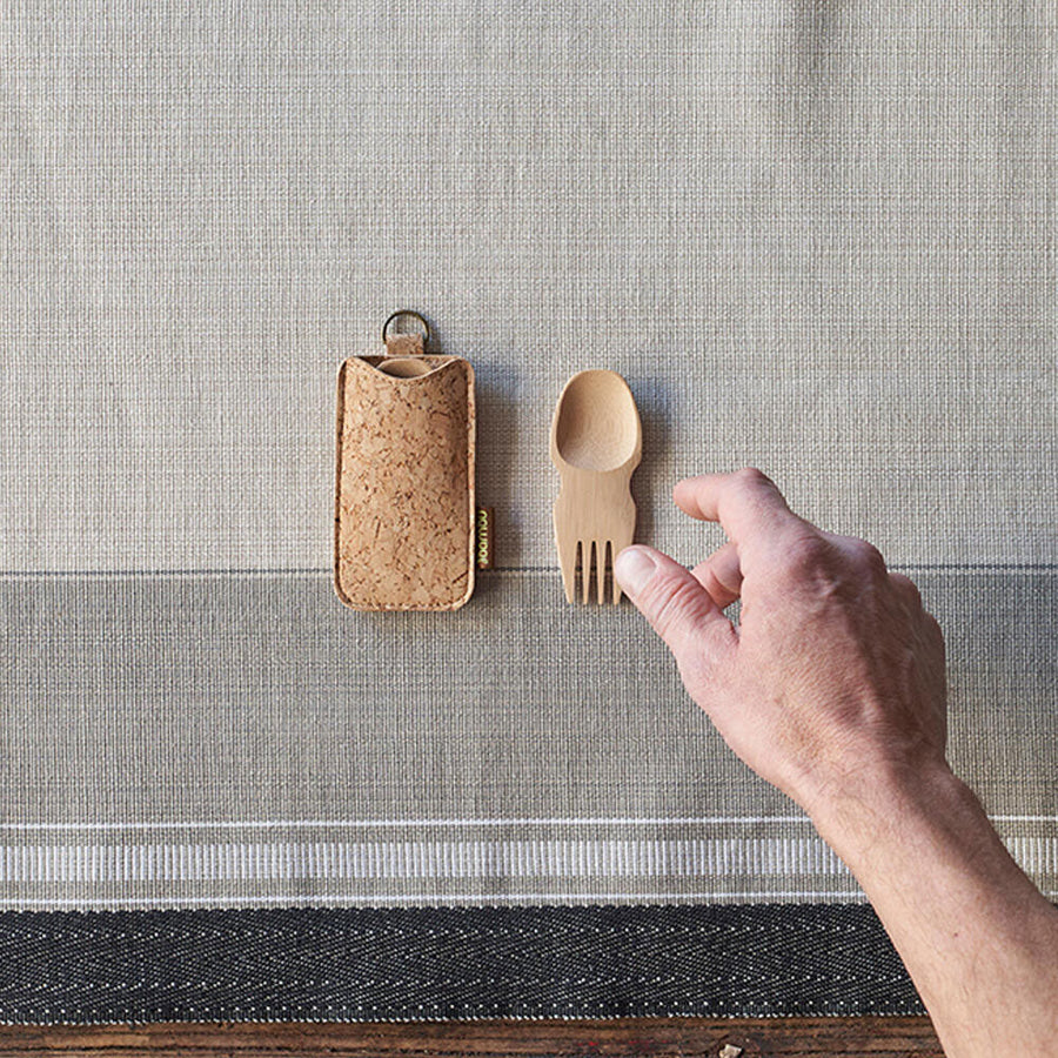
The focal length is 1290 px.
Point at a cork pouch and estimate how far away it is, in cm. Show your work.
Location: (404, 481)
Opposite edges: (402, 608), (407, 335)
Apparent size = √((407 − 402)² + (608 − 335)²) = 273 px
Physical size ≈ 11.1 cm
Depth = focal length × physical size ÷ apparent size = 1290 × 11.1 ÷ 273 = 52.5 cm
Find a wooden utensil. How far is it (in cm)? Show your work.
Location: (594, 476)
Opposite edges: (587, 601), (598, 373)
Apparent size = √((598 − 587)² + (601 − 373)²) = 228 px
Physical size ≈ 9.5 cm
Depth = focal length × physical size ÷ apparent size = 1290 × 9.5 ÷ 228 = 53.8 cm
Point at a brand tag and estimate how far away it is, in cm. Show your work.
Location: (484, 536)
Opposite edges: (484, 568), (486, 507)
Apparent size = √((486 − 484)² + (568 − 507)²) = 61 px
Physical size ≈ 2.5 cm
Depth = focal length × physical size ÷ apparent size = 1290 × 2.5 ÷ 61 = 52.9 cm
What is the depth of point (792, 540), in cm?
44.1
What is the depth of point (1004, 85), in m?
0.546
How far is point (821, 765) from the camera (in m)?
0.422
